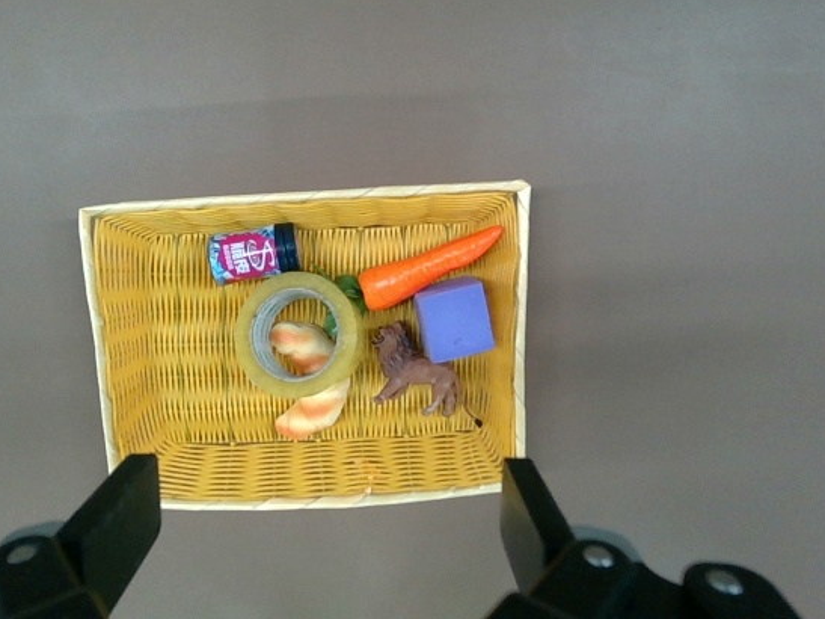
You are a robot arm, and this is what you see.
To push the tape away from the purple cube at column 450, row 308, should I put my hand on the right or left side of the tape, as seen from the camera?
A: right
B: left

A: right

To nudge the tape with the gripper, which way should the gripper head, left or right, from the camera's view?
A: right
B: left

B: left

